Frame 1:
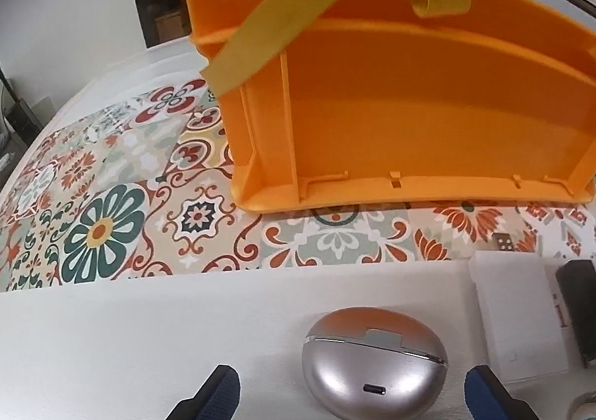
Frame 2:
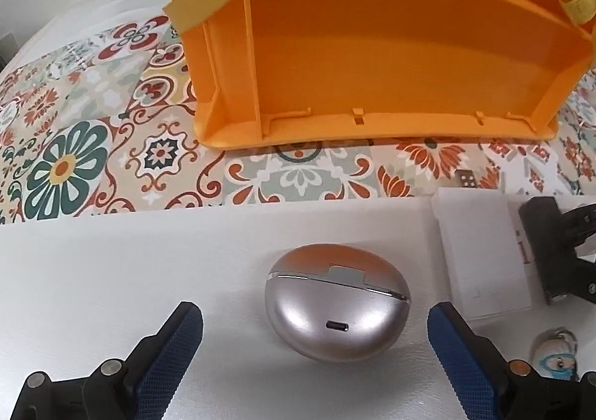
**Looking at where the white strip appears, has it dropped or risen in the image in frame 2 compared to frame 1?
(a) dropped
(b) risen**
b

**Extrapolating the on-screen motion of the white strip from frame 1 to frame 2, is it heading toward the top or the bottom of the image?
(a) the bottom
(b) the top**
b

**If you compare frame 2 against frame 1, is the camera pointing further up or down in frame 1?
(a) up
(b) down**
a

